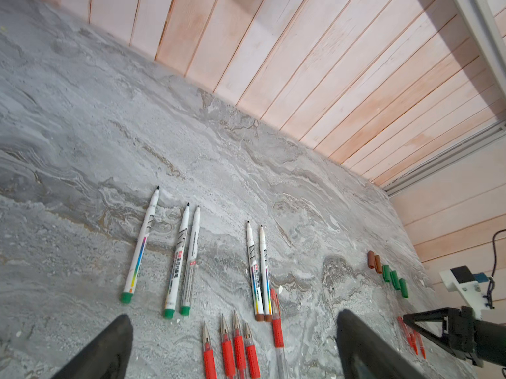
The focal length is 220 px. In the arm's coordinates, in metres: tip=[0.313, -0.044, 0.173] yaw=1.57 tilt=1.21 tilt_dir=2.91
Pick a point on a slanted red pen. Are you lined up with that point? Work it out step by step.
Slanted red pen: pixel (226, 343)
Spot straight below the gripper: (144, 354)
Error right in the picture ≈ 0.082 m
Error up in the picture ≈ 0.012 m
Picture right, in the arm's axes = (cos(yaw), sin(yaw)) = (cos(1.57), sin(1.57)) = (0.001, 1.000)
Picture up, in the arm's axes = (-sin(yaw), cos(yaw)) = (-1.000, 0.001)
Move = error right * picture right + error up * picture up = 0.082 * (0.001, 1.000) + 0.012 * (-1.000, 0.001) = (-0.012, 0.082) m
Goal = tip + move = (0.313, -0.044) + (-0.012, 0.082) = (0.301, 0.038) m
Length of the move = sqrt((-0.012)^2 + 0.082^2) = 0.083 m
Lined up (within 0.02 m)? 0.083 >= 0.02, so no
